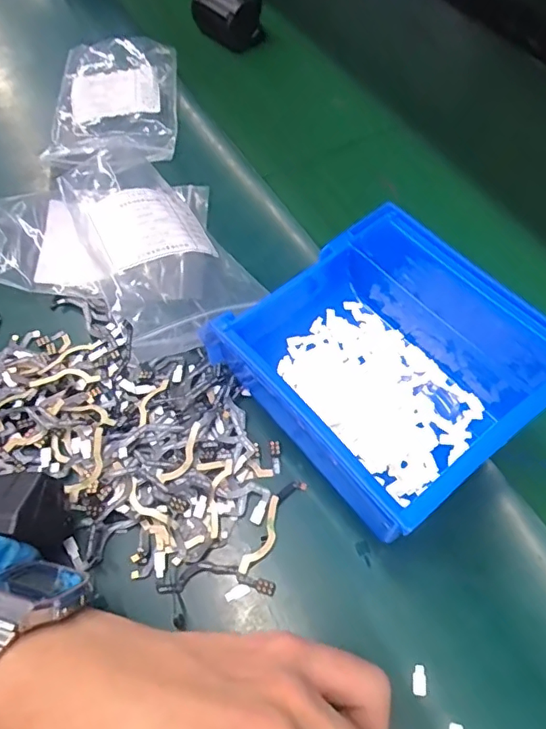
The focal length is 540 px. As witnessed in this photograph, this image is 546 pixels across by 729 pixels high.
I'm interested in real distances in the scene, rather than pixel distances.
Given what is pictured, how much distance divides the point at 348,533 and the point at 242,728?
4.51 inches

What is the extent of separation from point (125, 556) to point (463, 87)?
675mm

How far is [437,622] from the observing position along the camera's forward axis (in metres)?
0.226

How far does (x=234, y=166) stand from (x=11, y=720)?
34.1 centimetres

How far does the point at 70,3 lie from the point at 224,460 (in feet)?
1.910

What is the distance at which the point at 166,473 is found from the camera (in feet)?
0.866

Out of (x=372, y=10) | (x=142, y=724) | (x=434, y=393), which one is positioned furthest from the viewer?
(x=372, y=10)

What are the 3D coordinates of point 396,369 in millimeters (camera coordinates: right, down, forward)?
(67, 3, 290)

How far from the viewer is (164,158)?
398 mm

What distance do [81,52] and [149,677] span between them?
48.0cm

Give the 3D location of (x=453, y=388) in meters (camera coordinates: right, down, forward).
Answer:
(0.094, 0.013, 0.279)

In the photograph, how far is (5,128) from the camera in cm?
44.7

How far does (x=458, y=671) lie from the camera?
8.60 inches

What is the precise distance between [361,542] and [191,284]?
0.594 ft

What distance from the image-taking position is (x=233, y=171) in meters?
0.383

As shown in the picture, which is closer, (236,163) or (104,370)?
(104,370)

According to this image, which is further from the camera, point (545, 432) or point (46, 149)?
point (46, 149)

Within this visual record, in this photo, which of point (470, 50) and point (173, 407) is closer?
point (173, 407)

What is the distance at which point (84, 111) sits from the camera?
430 mm

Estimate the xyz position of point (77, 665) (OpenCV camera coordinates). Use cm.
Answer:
(-6.3, 9.6, 17.2)

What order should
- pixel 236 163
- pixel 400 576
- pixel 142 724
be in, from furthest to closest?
pixel 236 163, pixel 400 576, pixel 142 724

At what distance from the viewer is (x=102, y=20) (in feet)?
2.130

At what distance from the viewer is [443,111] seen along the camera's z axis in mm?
688
